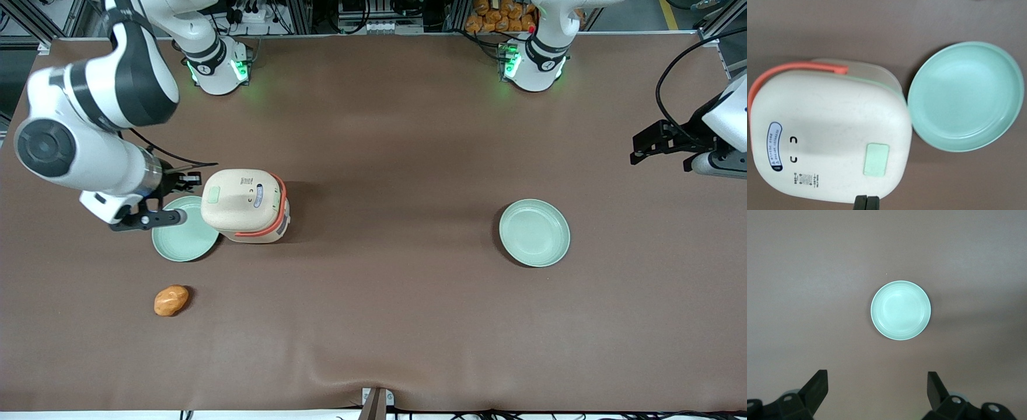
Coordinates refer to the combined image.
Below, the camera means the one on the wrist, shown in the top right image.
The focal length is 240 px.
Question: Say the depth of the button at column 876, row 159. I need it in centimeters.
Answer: Around 27 cm.

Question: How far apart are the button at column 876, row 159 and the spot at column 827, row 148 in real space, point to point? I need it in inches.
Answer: They're about 2 in apart.

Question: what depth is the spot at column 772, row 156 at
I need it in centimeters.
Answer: That's 27 cm.

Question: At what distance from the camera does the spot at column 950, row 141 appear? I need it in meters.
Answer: Somewhere near 0.45 m.

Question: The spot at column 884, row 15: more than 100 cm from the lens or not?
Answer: nope

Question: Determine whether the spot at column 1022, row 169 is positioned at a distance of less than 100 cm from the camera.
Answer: yep

